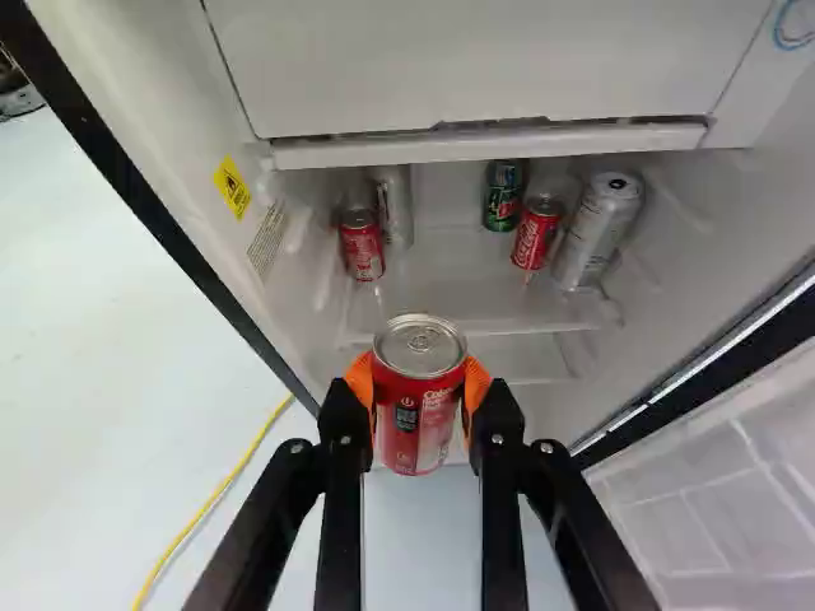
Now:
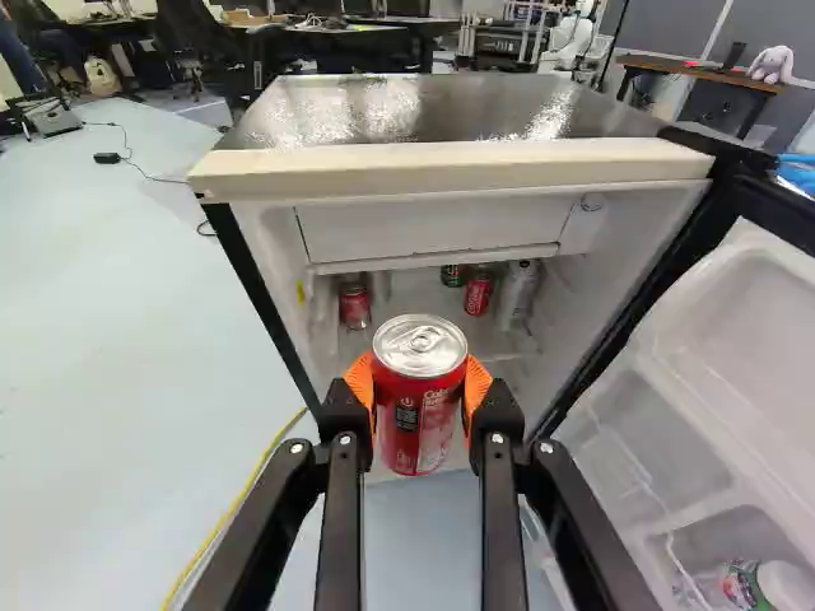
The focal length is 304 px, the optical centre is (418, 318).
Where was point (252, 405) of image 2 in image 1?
[258, 367]
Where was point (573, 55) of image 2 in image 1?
out of view
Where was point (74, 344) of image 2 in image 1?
[86, 292]
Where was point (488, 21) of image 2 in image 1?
out of view
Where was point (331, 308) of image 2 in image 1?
[320, 242]
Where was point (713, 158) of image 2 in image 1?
out of view
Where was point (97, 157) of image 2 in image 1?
hidden
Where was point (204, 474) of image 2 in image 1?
[201, 438]
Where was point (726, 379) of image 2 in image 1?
out of view
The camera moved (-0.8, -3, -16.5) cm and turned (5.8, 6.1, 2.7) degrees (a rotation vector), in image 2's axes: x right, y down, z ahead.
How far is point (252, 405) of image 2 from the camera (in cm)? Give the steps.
Match in image 1: (258, 367)
Lens distortion: small
Corrected for the turn = (258, 367) rotated by (-5.8, -6.1, -2.7) degrees = (213, 413)
Disparity in x = 213 − 252 = -39 px
Pixels from centre = 213 − 418 = -205 px
Depth = (focal length × move right − pixels from centre × move ahead) / disparity = (304 × (-0.8) − (-205) × (-16.5)) / (-39) = (-243.2 − 3382.5) / (-39) = -3625.7 / (-39) = 93.0 cm
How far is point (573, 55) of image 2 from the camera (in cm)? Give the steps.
Match in image 1: out of view, so can't triangulate
Depth ≈ 218.9 cm
